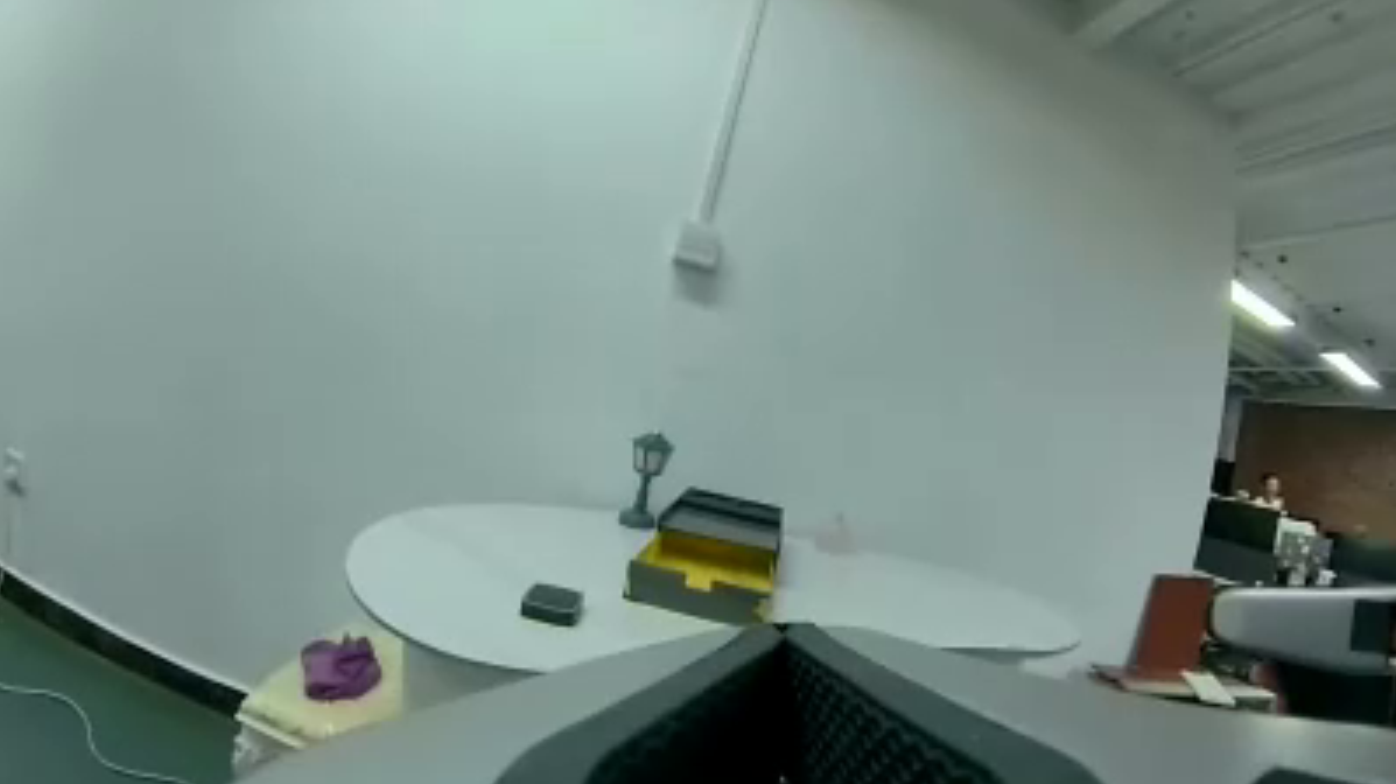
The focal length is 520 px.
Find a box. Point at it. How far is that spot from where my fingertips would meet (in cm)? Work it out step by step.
Where the fingertips would meet: pixel (810, 603), depth: about 11.0 cm
Box: pixel (715, 554), depth: about 82.6 cm
Ahead = object depth - fingertip depth = 82.6 - 11.0 = 71.6 cm
Right of the fingertips: about -10.3 cm
Down from the fingertips: about 26.2 cm
Straight-line distance = sqrt(ahead^2 + right^2 + down^2) = sqrt(71.6^2 + (-10.3)^2 + 26.2^2) = 76.9 cm
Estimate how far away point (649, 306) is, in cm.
109.4
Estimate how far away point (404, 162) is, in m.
0.948
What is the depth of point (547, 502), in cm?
102.8
